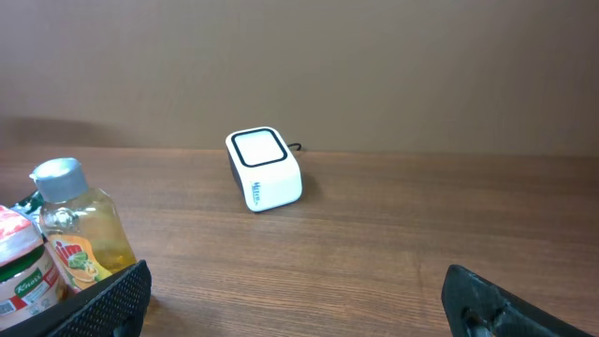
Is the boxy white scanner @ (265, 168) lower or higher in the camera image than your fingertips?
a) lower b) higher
b
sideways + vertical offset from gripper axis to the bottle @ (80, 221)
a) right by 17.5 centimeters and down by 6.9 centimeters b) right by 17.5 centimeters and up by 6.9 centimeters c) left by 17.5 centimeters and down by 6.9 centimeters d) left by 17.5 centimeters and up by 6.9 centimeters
c
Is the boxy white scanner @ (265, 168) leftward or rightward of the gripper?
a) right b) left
b
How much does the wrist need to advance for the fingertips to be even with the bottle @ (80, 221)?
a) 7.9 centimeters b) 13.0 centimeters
b
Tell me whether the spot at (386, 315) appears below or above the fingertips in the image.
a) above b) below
b
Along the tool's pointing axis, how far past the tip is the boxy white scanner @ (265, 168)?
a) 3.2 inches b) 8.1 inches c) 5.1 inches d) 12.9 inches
d
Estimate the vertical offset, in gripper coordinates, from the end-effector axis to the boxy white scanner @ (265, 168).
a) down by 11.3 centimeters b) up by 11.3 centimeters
a
